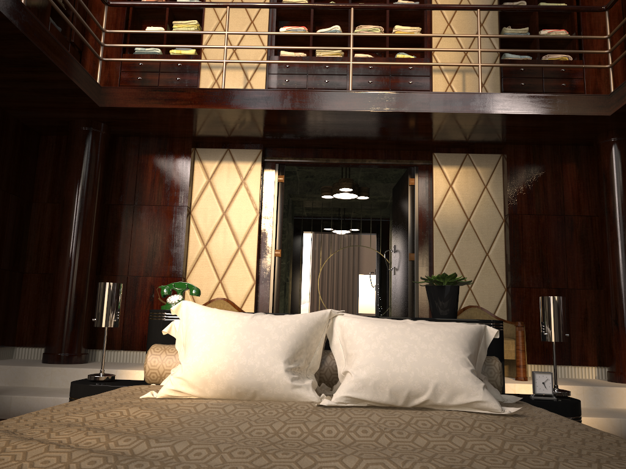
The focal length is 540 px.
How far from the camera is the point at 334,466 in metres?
0.84

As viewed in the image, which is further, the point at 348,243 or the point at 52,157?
the point at 348,243

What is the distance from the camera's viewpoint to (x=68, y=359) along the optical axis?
4.07 m

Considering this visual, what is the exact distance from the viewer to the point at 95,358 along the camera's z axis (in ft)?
14.6

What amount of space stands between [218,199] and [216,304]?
921 millimetres

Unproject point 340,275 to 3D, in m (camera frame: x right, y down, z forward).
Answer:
(0.33, 0.49, 6.49)

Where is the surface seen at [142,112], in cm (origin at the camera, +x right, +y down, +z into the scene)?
(-132, -94, 419)

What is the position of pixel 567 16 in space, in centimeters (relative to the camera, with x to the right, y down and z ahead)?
(242, -208, 516)

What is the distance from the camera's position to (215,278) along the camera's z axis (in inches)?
181

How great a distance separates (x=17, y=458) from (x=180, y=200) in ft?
12.8

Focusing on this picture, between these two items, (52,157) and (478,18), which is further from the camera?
(52,157)

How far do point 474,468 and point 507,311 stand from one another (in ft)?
12.5

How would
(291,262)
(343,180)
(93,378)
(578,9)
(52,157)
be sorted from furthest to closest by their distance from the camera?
(291,262), (343,180), (52,157), (578,9), (93,378)

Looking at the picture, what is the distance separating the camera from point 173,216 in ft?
15.1

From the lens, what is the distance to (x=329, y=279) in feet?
21.3

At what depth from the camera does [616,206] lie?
163 inches

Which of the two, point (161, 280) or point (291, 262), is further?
point (291, 262)

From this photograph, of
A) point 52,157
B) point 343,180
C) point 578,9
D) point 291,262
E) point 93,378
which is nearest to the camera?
point 93,378

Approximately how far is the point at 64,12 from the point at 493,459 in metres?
5.26

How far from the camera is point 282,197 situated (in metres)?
4.88

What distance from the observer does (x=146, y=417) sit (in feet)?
4.16

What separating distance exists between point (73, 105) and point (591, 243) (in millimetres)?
4249

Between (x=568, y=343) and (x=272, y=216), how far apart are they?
2.65m
